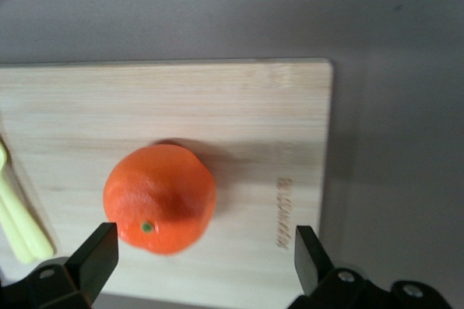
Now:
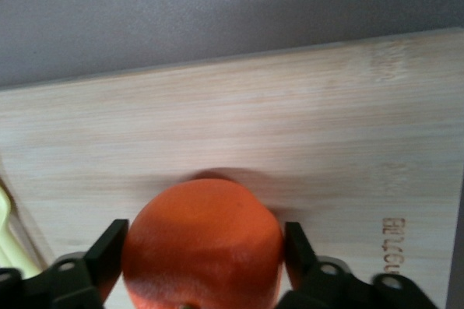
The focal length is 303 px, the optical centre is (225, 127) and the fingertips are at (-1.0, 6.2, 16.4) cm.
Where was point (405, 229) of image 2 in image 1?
[291, 187]
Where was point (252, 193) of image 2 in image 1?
[194, 155]
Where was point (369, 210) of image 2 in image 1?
[268, 172]
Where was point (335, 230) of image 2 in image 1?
[247, 185]
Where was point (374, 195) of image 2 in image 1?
[271, 162]
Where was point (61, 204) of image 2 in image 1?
[49, 158]
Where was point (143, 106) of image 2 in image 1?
[118, 89]
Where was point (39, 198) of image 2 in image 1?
[31, 153]
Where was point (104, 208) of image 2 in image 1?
[84, 162]
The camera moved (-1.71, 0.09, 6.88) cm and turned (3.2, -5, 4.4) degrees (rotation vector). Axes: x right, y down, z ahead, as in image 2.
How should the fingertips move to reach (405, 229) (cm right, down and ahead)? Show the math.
Match in image 1: (291, 187)
Lens distortion: small
Corrected for the turn = (291, 187) rotated by (-3.2, 5, -4.4) degrees = (326, 200)
Shift in x = 326 - 405 = -79 px
Pixels from centre = 326 - 225 = 101 px
Depth = (focal length * move right - pixels from centre * move ahead) / shift = (303 * (-1.71) - 101 * 6.88) / (-79) = (-518.13 - 694.88) / (-79) = -1213.01 / (-79) = 15.4 cm
Right of the camera = (x - centre x) * depth / focal length = (405 - 225) * 15.4 / 303 = 9.1 cm
Down from the camera = (y - centre y) * depth / focal length = (229 - 127) * 15.4 / 303 = 5.2 cm
Offset = (right, down, depth) - fingertips = (9.1, 5.2, 15.4) - (-1.0, 6.2, 16.4) = (10.1, -1.0, -1.0) cm
Would closing now pinch that exact spot? no
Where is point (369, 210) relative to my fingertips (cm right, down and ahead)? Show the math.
Match in image 1: (268, 172)
Lens distortion: small
Corrected for the turn = (268, 172) rotated by (-3.2, 5, -4.4) degrees = (300, 186)
Shift in x = 300 - 369 = -69 px
Pixels from centre = 300 - 225 = 75 px
Depth = (focal length * move right - pixels from centre * move ahead) / shift = (303 * (-1.71) - 75 * 6.88) / (-69) = (-518.13 - 516) / (-69) = -1034.13 / (-69) = 15.0 cm
Right of the camera = (x - centre x) * depth / focal length = (369 - 225) * 15.0 / 303 = 7.1 cm
Down from the camera = (y - centre y) * depth / focal length = (210 - 127) * 15.0 / 303 = 4.1 cm
Offset = (right, down, depth) - fingertips = (7.1, 4.1, 15.0) - (-1.0, 6.2, 16.4) = (8.1, -2.1, -1.4) cm
Would closing now pinch that exact spot? no
